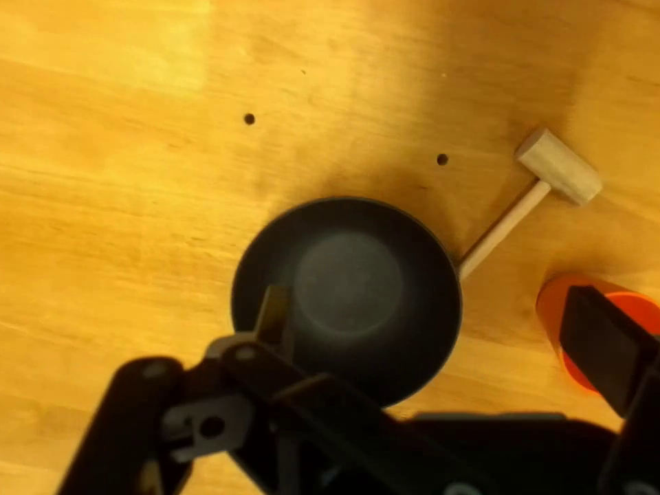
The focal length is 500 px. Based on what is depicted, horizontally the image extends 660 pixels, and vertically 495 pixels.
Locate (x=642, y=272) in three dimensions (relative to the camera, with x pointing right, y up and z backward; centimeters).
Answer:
(25.5, -2.0, -40.8)

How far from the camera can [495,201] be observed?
40.6 cm

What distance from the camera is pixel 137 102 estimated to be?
0.41m

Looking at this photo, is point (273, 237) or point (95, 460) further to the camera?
point (273, 237)

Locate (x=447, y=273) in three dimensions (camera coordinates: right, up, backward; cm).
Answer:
(8.6, -1.9, -36.6)

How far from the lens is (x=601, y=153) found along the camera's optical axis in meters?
0.39

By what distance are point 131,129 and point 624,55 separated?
0.39 metres

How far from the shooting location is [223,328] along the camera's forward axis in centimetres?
45.4

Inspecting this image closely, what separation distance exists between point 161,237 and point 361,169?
0.600ft

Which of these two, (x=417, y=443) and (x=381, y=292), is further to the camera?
(x=381, y=292)

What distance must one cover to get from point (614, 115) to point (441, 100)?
0.431 ft

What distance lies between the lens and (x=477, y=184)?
15.89 inches

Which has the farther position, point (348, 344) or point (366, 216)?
point (348, 344)

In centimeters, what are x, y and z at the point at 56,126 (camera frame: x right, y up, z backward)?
(-22.8, 10.1, -42.4)

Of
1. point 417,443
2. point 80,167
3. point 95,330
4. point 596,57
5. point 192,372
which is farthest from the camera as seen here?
point 95,330

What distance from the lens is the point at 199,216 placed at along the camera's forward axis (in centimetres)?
43.1

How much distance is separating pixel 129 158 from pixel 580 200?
36.1 centimetres

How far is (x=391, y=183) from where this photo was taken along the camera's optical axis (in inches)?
16.14

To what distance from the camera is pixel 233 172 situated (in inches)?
16.51

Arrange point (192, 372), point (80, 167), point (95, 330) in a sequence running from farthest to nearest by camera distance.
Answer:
point (95, 330), point (80, 167), point (192, 372)

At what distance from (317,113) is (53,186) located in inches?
9.34

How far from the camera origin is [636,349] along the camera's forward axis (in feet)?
0.41

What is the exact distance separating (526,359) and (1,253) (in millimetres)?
474
